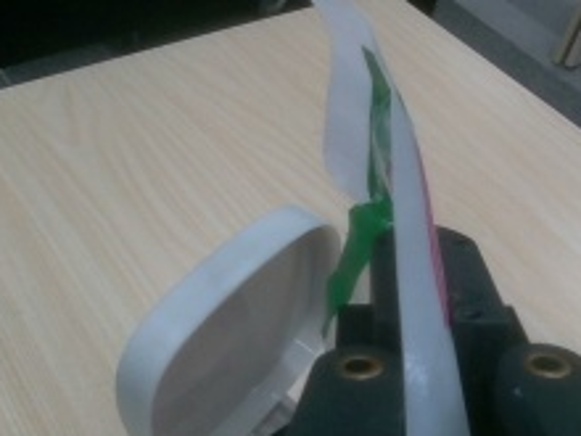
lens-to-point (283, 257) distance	15 centimeters.
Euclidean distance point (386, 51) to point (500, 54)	136 centimeters.
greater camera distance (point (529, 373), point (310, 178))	Point (310, 178).
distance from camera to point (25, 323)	32 centimeters.
